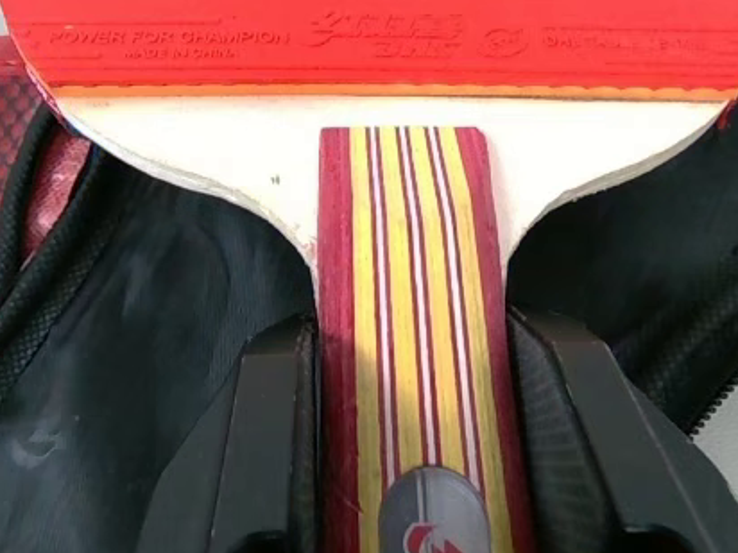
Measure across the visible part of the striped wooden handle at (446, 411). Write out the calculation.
Actual size ≈ 2.2 cm
Edges: (325, 415), (515, 409)
Size in the image = √((515 − 325)² + (415 − 409)²) = 190 px
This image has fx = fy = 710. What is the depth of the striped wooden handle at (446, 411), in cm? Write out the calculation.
Depth = focal length × actual size ÷ size in the image = 710 × 2.2 ÷ 190 = 8.2 cm
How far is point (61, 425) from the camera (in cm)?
13.4
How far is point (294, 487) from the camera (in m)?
0.061
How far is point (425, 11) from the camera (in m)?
0.118
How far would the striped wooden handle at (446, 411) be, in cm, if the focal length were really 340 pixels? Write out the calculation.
Depth = focal length × actual size ÷ size in the image = 340 × 2.2 ÷ 190 = 3.9 cm
